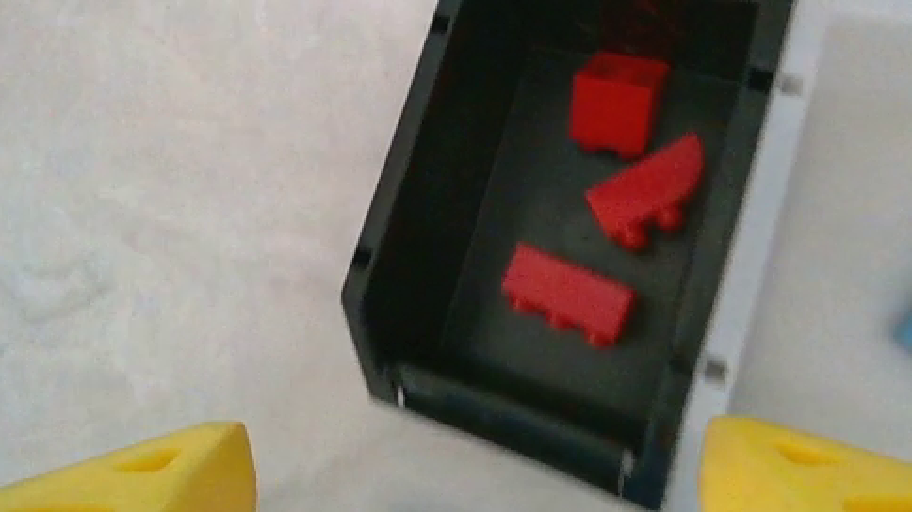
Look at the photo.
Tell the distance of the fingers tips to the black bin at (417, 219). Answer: 18.9 cm
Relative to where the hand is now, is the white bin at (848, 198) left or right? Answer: Right
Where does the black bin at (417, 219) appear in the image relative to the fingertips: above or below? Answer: Above
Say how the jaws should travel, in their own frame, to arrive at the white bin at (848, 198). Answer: Right by 14.5 cm, then down by 5.8 cm, then forward by 18.1 cm
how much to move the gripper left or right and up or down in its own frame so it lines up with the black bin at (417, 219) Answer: Left by 1.9 cm, then down by 6.4 cm
